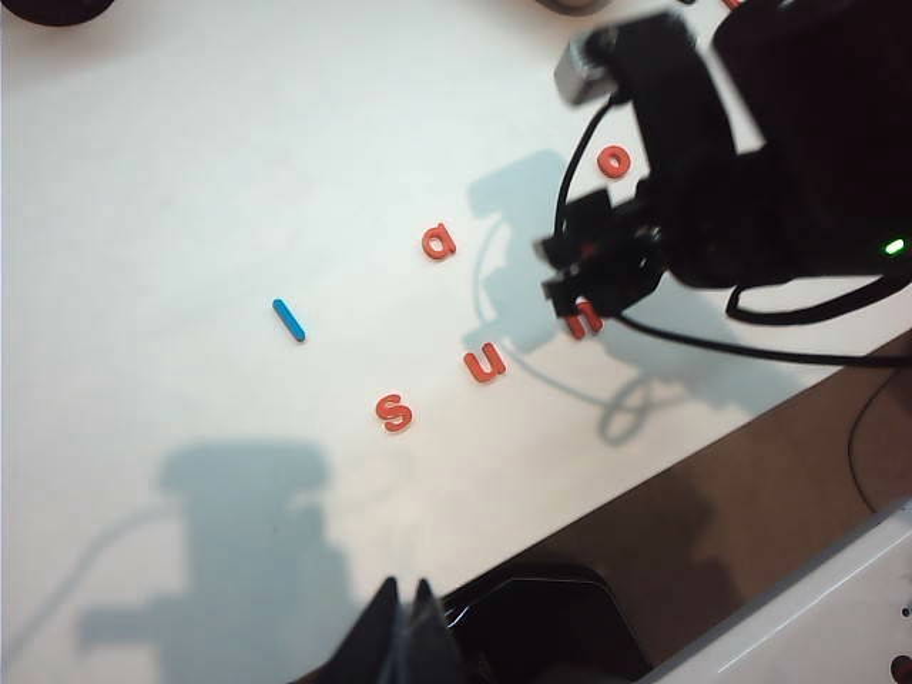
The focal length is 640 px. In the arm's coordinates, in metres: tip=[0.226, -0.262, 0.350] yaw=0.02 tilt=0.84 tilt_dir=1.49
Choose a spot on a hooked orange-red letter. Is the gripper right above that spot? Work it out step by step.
Hooked orange-red letter: at (396, 413)
Where the gripper would land: (384, 574)
Error right in the image: about 0.001 m
Error up in the image: about 0.098 m
Image right, in the arm's axes = (cos(yaw), sin(yaw)) = (cos(0.02), sin(0.02)) = (1.000, 0.020)
Image up, in the arm's axes = (-sin(yaw), cos(yaw)) = (-0.020, 1.000)
Move = error right * image right + error up * image up = 0.001 * (1.000, 0.020) + 0.098 * (-0.020, 1.000) = (-0.001, 0.098) m
Goal = tip + move = (0.226, -0.262) + (-0.001, 0.098) = (0.225, -0.164) m
Distance to move = sqrt((-0.001)^2 + 0.098^2) = 0.098 m
Lined up (within 0.02 m)? 0.098 >= 0.02, so no
